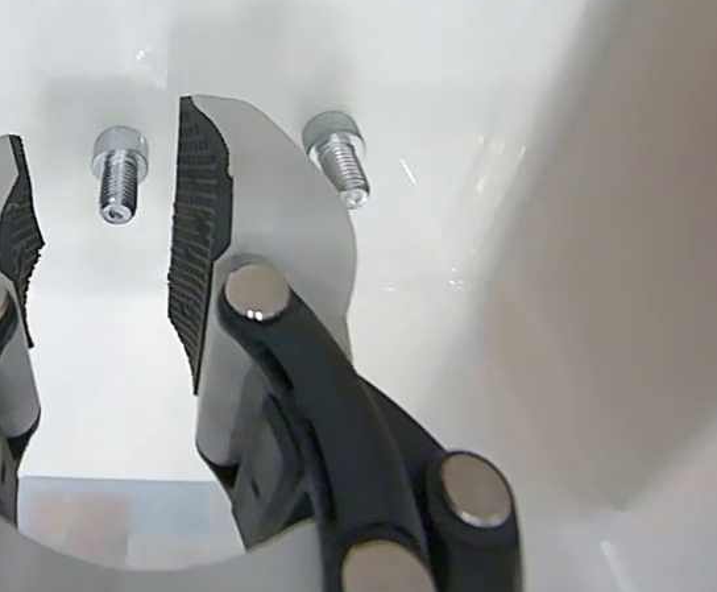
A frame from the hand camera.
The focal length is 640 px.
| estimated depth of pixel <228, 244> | 95 mm. |
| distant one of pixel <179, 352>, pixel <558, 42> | Pixel <179, 352>. |
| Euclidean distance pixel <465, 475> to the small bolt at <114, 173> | 87 mm. |
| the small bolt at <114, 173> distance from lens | 125 mm. |
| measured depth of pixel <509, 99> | 146 mm. |
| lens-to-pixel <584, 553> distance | 155 mm. |
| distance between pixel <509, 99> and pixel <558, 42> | 15 mm. |
